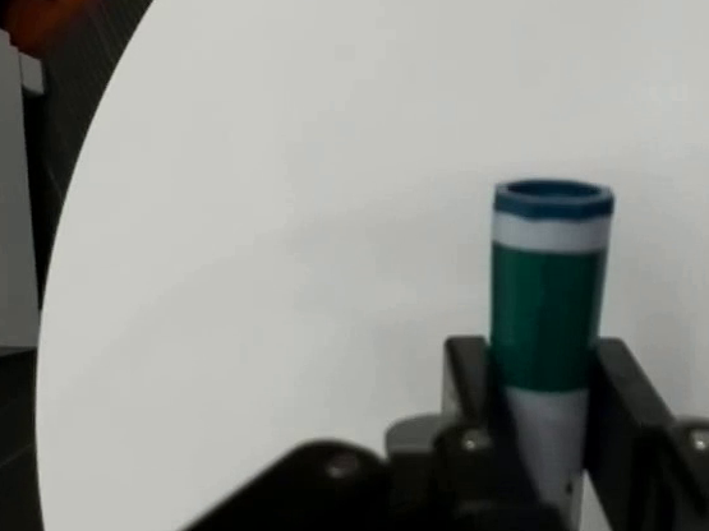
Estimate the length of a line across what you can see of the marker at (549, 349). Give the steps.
Real span ≈ 1.6 cm
Edge pixels: (491, 343), (590, 354)
Span in the image = √((590 − 491)² + (354 − 343)²) = 100 px
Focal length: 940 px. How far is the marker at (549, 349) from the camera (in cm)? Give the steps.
Distance from the camera = focal length × real span / span in the image = 940 × 1.6 / 100 = 15.0 cm
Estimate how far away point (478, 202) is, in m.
0.386
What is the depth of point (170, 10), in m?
0.455
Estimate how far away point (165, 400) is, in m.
0.442
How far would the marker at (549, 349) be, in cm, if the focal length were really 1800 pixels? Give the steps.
Distance from the camera = focal length × real span / span in the image = 1800 × 1.6 / 100 = 28.8 cm
